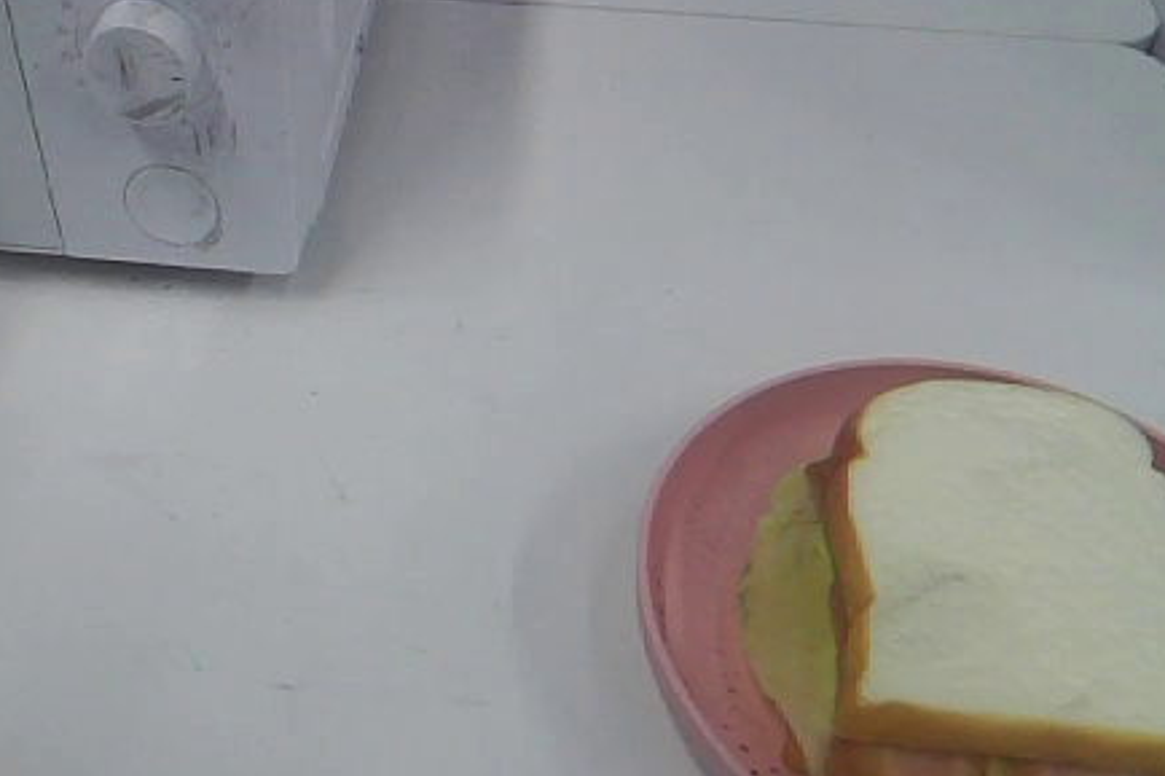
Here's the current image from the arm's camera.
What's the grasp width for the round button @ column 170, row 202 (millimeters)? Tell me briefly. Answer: Close to 35mm.
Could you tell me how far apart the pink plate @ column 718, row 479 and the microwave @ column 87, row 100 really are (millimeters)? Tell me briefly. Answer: Somewhere around 255mm.
